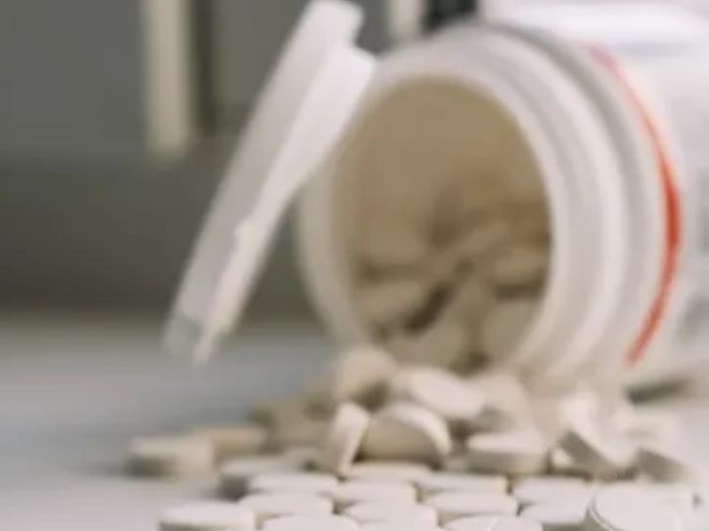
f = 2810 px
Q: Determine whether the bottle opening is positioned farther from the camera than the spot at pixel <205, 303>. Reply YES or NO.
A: YES
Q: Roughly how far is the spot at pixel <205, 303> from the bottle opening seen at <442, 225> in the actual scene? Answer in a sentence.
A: A string stretched from the spot at pixel <205, 303> to the bottle opening seen at <442, 225> would measure 76mm.
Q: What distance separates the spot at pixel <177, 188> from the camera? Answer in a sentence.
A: Seen from the camera, the spot at pixel <177, 188> lies at a depth of 475mm.
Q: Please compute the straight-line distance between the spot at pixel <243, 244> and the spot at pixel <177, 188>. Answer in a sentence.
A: A straight line from the spot at pixel <243, 244> to the spot at pixel <177, 188> would be 130mm long.
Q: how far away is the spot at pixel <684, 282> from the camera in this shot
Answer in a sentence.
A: The camera sees the spot at pixel <684, 282> at a depth of 368mm.
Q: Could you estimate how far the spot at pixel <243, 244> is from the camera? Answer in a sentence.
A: Seen from the camera, the spot at pixel <243, 244> lies at a depth of 346mm.
